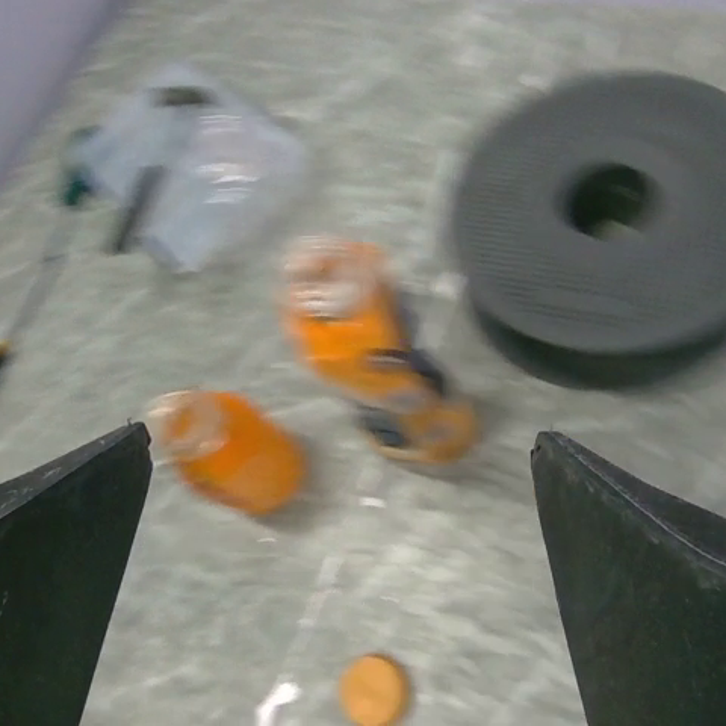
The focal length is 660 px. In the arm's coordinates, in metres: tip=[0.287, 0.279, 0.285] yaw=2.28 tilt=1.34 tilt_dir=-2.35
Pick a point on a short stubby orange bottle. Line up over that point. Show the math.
Short stubby orange bottle: at (348, 318)
Going straight down, the gripper lands at: (507, 586)
Offset right in the image: about -0.028 m
Offset up in the image: about 0.081 m
Image right, in the arm's axes = (cos(yaw), sin(yaw)) = (cos(2.28), sin(2.28)) = (-0.651, 0.759)
Image up, in the arm's axes = (-sin(yaw), cos(yaw)) = (-0.759, -0.651)
Move = offset right * image right + offset up * image up = -0.028 * (-0.651, 0.759) + 0.081 * (-0.759, -0.651) = (-0.043, -0.074) m
Goal = tip + move = (0.287, 0.279) + (-0.043, -0.074) = (0.244, 0.205) m
Length of the move = sqrt((-0.043)^2 + (-0.074)^2) = 0.086 m
Lined up already (within 0.02 m)? 0.086 >= 0.02, so no
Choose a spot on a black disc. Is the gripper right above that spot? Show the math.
Black disc: at (664, 273)
Going straight down, the gripper lands at: (507, 586)
Offset right in the image: about 0.111 m
Offset up in the image: about 0.154 m
Image right, in the arm's axes = (cos(yaw), sin(yaw)) = (cos(2.28), sin(2.28)) = (-0.651, 0.759)
Image up, in the arm's axes = (-sin(yaw), cos(yaw)) = (-0.759, -0.651)
Move = offset right * image right + offset up * image up = 0.111 * (-0.651, 0.759) + 0.154 * (-0.759, -0.651) = (-0.189, -0.016) m
Goal = tip + move = (0.287, 0.279) + (-0.189, -0.016) = (0.098, 0.263) m
Length of the move = sqrt((-0.189)^2 + (-0.016)^2) = 0.190 m
Lined up (within 0.02 m)? 0.190 >= 0.02, so no
